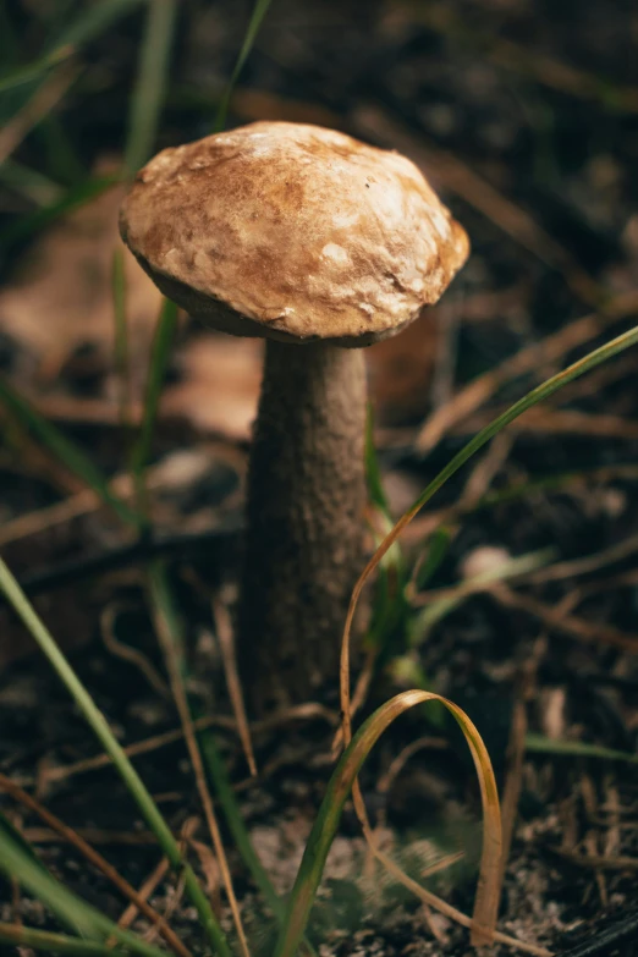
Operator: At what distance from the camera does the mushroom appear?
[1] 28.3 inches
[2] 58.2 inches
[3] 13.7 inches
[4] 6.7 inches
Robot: [4] 6.7 inches
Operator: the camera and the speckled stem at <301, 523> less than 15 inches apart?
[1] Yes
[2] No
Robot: [1] Yes
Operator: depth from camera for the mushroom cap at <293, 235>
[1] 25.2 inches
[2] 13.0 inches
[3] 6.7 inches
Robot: [3] 6.7 inches
